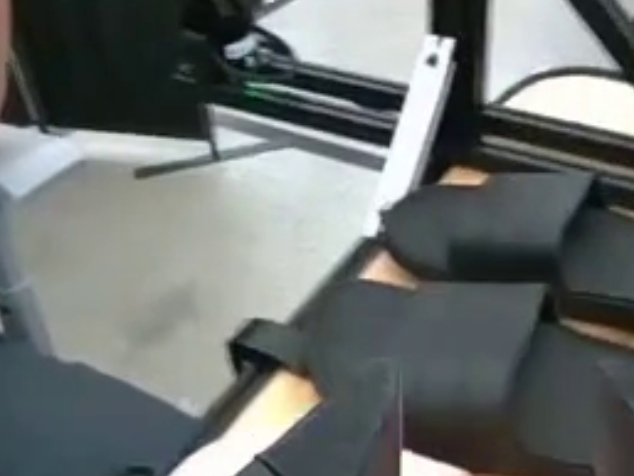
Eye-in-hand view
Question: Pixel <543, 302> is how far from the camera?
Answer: Along the camera's viewing axis, pixel <543, 302> is 16.5 inches out.

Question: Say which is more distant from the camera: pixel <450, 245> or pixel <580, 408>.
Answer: Seen from the camera, of pixel <450, 245> and pixel <580, 408> the further one is pixel <450, 245>.

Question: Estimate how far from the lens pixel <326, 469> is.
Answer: The estimated depth of pixel <326, 469> from the camera is 2.8 inches.

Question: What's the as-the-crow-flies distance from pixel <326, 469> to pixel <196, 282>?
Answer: The distance of pixel <326, 469> from pixel <196, 282> is about 71.9 inches.

